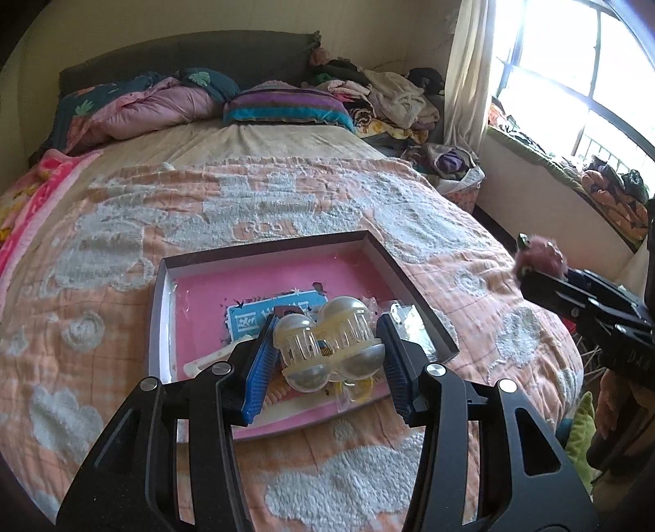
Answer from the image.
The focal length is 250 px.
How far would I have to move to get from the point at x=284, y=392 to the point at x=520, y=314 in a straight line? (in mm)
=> 399 mm.
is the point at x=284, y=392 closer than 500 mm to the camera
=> Yes.
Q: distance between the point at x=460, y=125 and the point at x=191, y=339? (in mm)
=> 1954 mm.
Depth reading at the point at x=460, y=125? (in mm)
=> 1445 mm.
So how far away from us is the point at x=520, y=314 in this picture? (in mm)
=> 336 mm.
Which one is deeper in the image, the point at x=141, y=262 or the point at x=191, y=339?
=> The point at x=141, y=262.
